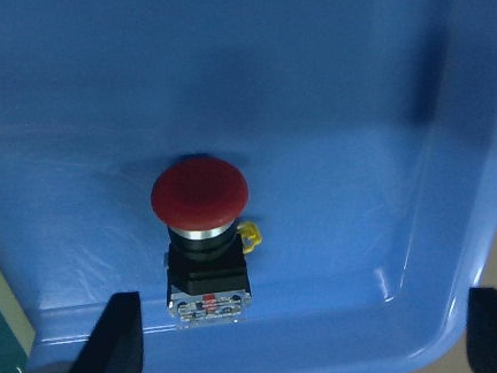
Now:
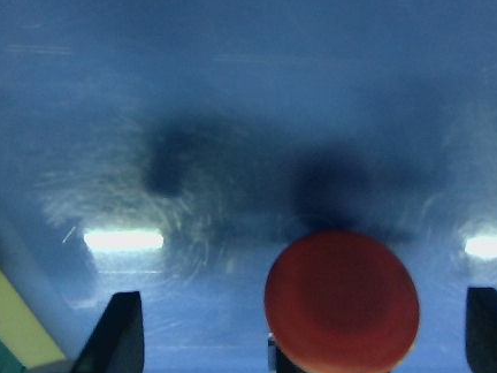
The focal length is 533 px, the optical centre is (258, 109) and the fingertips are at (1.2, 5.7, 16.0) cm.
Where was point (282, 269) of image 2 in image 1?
[162, 180]
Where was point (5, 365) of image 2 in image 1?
out of view
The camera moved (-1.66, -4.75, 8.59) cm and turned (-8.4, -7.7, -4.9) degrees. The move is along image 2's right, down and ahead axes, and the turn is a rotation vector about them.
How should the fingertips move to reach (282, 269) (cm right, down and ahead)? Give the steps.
In image 1: (162, 180)
Lens distortion: small
Without the rotation = (162, 180) rotated by (8.4, 7.7, 4.9) degrees = (233, 96)
Disparity in y = 96 - 269 = -173 px
Pixels from centre = 96 - 109 = -13 px
Depth = (focal length * move down - pixels from centre * move ahead) / disparity = (533 * (-4.75) - (-13) * 8.59) / (-173) = (-2531.75 - (-111.67)) / (-173) = -2420.08 / (-173) = 14.0 cm
Right of the camera = (x - centre x) * depth / focal length = (282 - 258) * 14.0 / 533 = 0.6 cm
Down from the camera = (y - centre y) * depth / focal length = (269 - 109) * 14.0 / 533 = 4.2 cm
Offset = (right, down, depth) - fingertips = (0.6, 4.2, 14.0) - (1.2, 5.7, 16.0) = (-0.6, -1.5, -2.0) cm
If I closed now, would that point be between the fingertips? maybe
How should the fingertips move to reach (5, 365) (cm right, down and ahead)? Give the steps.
In image 1: out of view, so can't triangulate
Depth by eye: about 15.9 cm
Right of the camera = (x - centre x) * depth / focal length = (5 - 258) * 15.9 / 533 = -7.5 cm
Down from the camera = (y - centre y) * depth / focal length = (365 - 109) * 15.9 / 533 = 7.6 cm
Offset = (right, down, depth) - fingertips = (-7.5, 7.6, 15.9) - (1.2, 5.7, 16.0) = (-8.7, 1.9, -0.1) cm
If I closed now, would that point be between the fingertips? no
